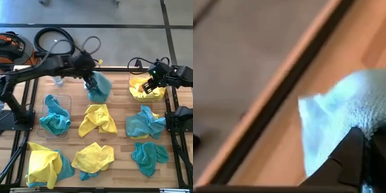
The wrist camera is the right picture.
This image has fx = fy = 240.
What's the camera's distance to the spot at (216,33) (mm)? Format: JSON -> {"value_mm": 1724}
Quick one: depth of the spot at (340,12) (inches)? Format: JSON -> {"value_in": 16.6}
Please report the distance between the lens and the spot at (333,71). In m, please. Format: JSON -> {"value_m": 0.394}
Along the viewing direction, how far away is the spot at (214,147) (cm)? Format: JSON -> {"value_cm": 142.4}
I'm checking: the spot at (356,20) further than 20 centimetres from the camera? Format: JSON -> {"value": true}
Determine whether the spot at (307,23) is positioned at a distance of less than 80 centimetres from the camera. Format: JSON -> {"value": false}
